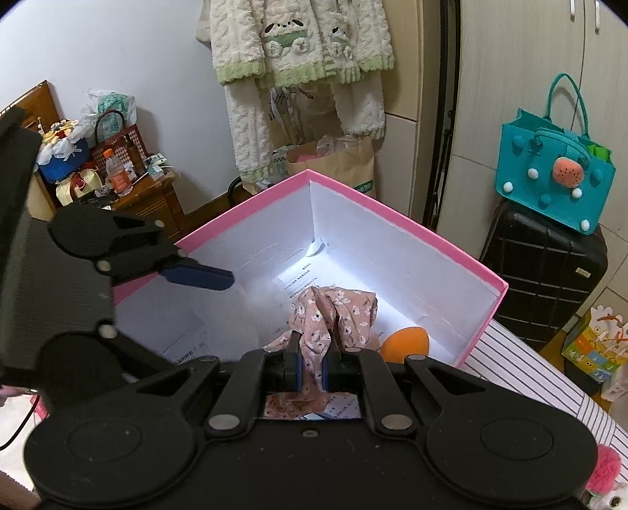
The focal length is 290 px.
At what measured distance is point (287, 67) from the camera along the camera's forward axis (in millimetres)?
615

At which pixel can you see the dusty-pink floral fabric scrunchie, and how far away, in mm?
(334,314), 145 mm

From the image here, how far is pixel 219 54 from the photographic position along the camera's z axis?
535 mm

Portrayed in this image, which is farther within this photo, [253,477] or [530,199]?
[530,199]

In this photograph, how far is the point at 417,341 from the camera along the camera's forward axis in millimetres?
217

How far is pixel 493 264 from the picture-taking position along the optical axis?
0.669m

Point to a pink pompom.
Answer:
[603, 471]

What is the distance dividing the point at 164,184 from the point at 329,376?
93.9 cm

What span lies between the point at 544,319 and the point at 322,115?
1114mm

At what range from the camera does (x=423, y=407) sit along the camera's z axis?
7.4 cm

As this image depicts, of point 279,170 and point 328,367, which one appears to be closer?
point 328,367

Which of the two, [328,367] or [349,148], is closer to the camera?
[328,367]

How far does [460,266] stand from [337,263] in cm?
14.9

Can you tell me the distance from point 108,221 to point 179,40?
4.037 feet

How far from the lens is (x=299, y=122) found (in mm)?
1224

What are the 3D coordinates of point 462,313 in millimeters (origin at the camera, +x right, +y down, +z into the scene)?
(116, 32, 201)

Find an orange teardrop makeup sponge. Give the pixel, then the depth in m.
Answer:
(406, 341), 0.219 m

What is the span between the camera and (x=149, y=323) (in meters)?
0.223

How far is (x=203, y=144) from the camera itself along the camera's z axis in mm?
1220

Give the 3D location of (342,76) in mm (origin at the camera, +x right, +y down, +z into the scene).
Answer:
(94, -571, 715)
